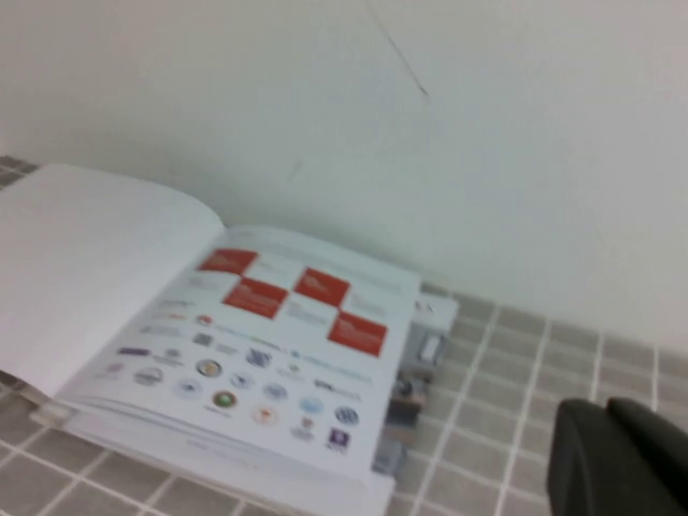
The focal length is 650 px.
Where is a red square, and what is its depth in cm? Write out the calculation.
Pixel: (254, 296)
Edge pixels: (233, 289), (280, 305)
Apparent size = sqrt((280 - 233)**2 + (305 - 289)**2) = 50 px
Physical size ~ 4.4 cm
Depth = focal length * physical size / apparent size = 650 * 4.4 / 50 = 57.2 cm
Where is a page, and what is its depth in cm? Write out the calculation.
Pixel: (271, 346)
Edge pixels: (147, 310), (394, 374)
Apparent size = sqrt((394 - 147)**2 + (374 - 310)**2) = 255 px
Physical size ~ 20.8 cm
Depth = focal length * physical size / apparent size = 650 * 20.8 / 255 = 53.0 cm
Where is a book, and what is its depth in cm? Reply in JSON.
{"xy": [230, 355], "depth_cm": 50.0}
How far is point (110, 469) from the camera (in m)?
0.410
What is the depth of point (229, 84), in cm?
63.6
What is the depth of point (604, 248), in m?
0.588
